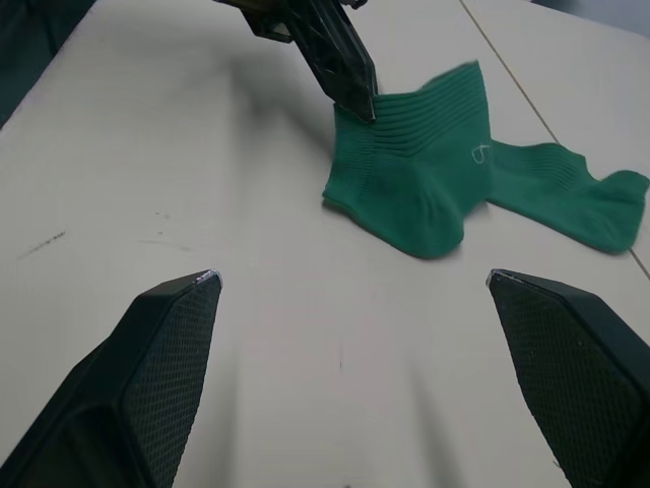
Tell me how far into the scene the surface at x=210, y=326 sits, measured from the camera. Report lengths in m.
0.096 m
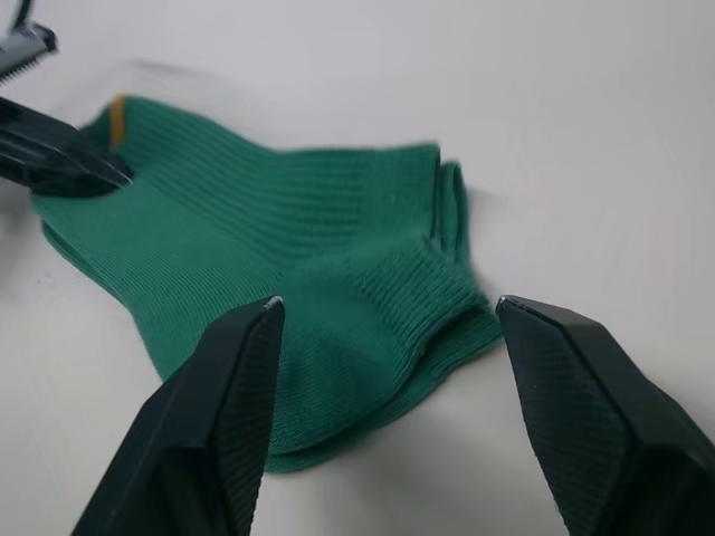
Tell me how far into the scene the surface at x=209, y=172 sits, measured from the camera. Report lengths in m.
0.190 m
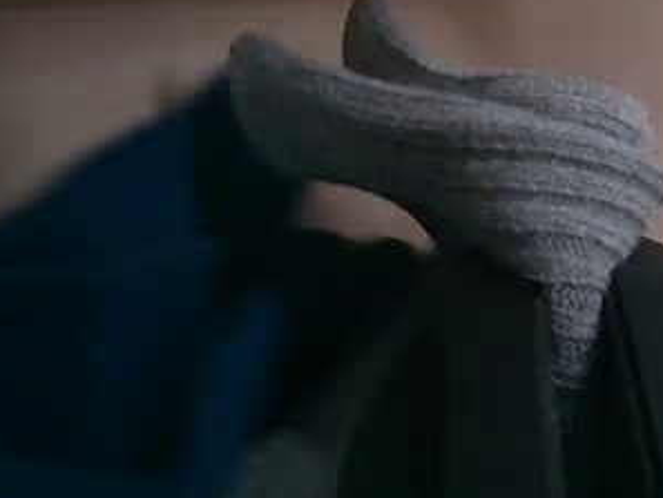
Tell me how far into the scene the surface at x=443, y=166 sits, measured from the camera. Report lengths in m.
0.077 m
